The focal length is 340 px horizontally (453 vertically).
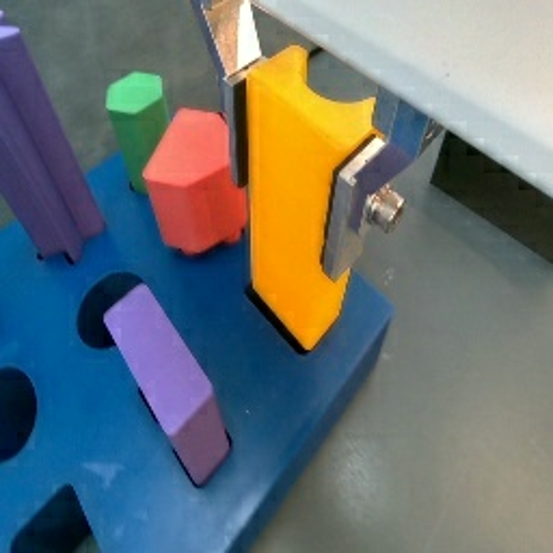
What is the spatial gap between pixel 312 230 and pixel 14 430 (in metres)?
0.206

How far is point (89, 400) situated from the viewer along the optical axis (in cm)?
17.9

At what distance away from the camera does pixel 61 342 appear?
19.6 centimetres

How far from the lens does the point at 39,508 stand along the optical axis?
6.11 inches

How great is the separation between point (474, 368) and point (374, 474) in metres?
0.093

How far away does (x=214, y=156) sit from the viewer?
190 mm

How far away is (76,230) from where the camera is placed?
0.223 m

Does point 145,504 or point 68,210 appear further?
point 68,210

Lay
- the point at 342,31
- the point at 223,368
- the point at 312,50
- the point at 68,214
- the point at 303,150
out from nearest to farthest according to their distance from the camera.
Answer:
the point at 342,31, the point at 303,150, the point at 223,368, the point at 68,214, the point at 312,50

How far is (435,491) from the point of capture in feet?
0.645

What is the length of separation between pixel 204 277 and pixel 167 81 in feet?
0.698

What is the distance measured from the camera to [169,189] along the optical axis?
0.183 metres

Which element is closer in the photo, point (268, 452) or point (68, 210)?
point (268, 452)

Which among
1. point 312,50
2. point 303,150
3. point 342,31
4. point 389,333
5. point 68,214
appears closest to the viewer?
point 342,31

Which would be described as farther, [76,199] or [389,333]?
[389,333]

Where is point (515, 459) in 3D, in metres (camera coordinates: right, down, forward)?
(0.149, 0.082, 0.203)

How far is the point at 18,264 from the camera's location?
226 mm

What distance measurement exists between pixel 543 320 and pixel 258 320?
21.4 centimetres

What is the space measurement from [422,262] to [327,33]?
230 millimetres

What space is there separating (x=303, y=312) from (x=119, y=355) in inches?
4.18

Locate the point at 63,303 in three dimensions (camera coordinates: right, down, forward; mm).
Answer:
(-129, 12, 209)

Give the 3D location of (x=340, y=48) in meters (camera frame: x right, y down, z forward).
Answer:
(0.016, -0.041, 0.079)

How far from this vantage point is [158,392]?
0.126 meters
